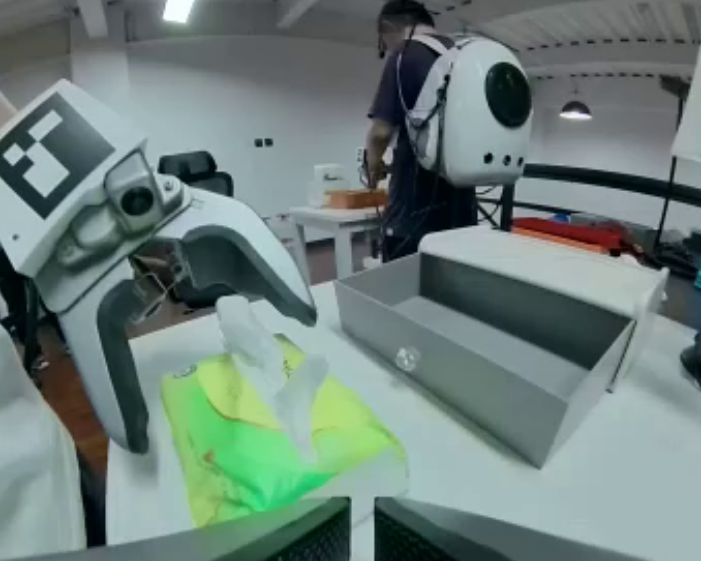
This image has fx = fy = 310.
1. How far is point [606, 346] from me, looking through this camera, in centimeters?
roughly 20.5cm
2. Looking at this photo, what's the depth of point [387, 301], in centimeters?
roughly 36.6cm
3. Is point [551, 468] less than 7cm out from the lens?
no
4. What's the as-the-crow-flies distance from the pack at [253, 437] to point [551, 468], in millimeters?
roughly 175mm
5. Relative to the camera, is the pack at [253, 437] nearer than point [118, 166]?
yes
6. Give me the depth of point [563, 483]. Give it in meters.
roughly 0.136m
